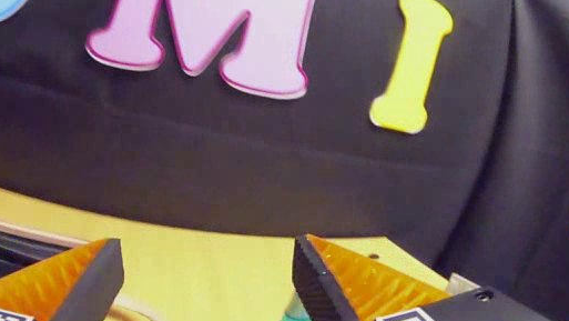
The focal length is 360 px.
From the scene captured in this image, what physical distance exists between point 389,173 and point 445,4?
39.4cm

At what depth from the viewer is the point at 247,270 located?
0.56m

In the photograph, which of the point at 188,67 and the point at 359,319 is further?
the point at 188,67

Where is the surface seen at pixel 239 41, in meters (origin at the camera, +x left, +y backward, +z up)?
(0.064, -0.493, 0.198)

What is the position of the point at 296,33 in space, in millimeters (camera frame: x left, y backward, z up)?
(-24, -514, 218)

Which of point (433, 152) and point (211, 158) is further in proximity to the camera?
point (433, 152)

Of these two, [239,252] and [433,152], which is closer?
[239,252]

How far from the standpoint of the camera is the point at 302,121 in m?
0.58

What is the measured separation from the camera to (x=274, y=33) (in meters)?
0.50

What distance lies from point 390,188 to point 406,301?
64.4 centimetres

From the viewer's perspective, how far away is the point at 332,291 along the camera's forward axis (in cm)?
10.6

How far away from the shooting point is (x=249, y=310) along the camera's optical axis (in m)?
0.46

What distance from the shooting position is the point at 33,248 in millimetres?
352

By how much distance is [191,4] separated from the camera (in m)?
0.44

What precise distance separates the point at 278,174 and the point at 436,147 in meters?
0.35

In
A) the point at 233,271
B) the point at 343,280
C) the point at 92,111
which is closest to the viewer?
the point at 343,280

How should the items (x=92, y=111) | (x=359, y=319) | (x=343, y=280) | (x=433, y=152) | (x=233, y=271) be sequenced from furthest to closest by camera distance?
(x=433, y=152) > (x=233, y=271) > (x=92, y=111) > (x=343, y=280) > (x=359, y=319)

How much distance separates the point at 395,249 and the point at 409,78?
1.365 feet

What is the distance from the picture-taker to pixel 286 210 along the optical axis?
65.6 cm

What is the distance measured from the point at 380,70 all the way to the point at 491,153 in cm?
43.6

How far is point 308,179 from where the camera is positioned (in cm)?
63.8

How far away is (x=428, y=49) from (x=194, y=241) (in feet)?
1.92

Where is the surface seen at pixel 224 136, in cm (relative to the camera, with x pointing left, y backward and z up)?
(9.3, -54.8, 4.3)
